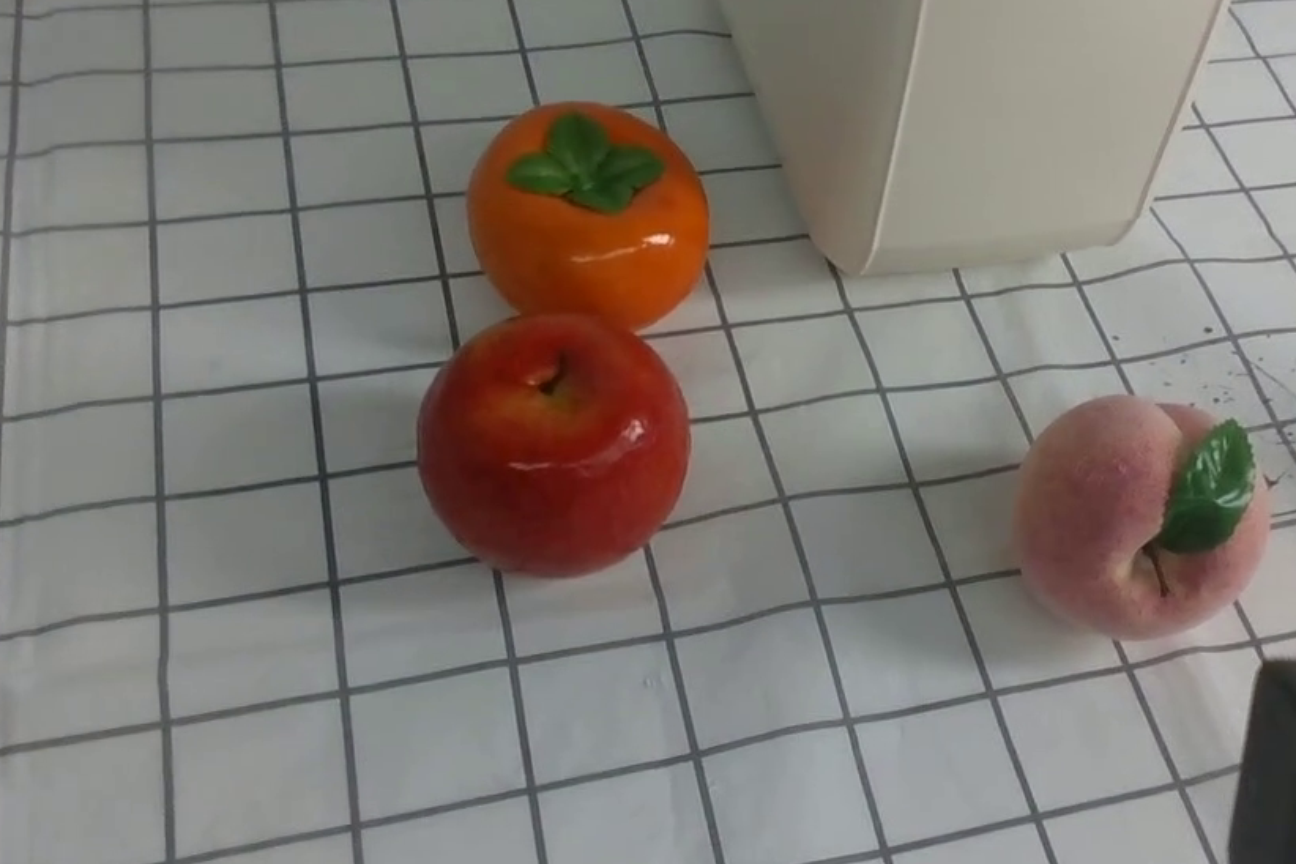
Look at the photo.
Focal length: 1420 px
> Looking at the picture, what's the actual width of the red apple at [555, 432]? Answer in inches. Number only.
3.0
> I want to know how far the red apple at [555, 432] is from the camera. Answer in inches. Number only.
15.5
